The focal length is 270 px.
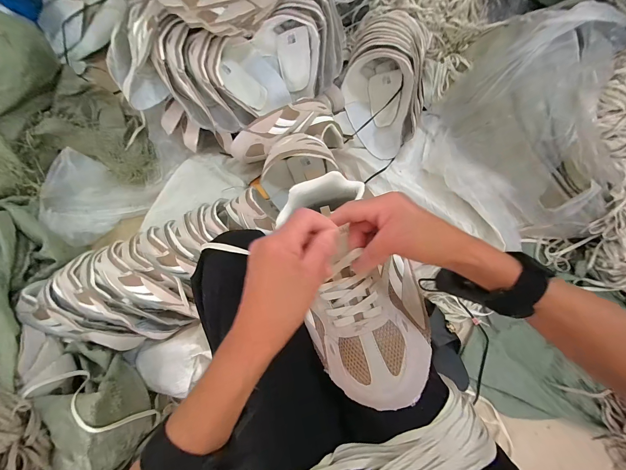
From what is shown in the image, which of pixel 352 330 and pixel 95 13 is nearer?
pixel 352 330

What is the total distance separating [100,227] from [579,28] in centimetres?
117.6

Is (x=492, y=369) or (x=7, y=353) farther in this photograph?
(x=492, y=369)

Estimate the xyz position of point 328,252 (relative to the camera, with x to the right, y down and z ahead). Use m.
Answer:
(0.013, 0.015, 0.225)

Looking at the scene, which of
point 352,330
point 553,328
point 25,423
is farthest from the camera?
point 25,423

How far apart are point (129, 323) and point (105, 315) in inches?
1.89

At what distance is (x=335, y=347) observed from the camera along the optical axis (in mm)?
310

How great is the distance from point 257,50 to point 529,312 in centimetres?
75.2

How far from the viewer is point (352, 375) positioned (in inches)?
11.54

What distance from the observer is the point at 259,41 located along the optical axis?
26.58 inches

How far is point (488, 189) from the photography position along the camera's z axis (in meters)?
0.68

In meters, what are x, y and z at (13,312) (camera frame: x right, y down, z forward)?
(-0.556, 0.143, 0.510)

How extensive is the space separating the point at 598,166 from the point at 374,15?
676 millimetres

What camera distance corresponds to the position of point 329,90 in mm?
715

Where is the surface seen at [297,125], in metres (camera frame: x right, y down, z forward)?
(-0.034, -0.244, 0.614)

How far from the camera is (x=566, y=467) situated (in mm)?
648

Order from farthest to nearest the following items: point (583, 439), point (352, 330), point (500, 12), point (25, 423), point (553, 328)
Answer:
point (500, 12), point (583, 439), point (25, 423), point (352, 330), point (553, 328)

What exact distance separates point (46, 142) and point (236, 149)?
465mm

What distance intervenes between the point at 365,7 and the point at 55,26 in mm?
930

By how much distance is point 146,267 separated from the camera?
52.3cm

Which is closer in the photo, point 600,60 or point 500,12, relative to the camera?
point 600,60

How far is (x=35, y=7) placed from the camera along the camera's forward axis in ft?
2.67

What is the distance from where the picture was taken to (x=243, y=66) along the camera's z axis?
2.153ft
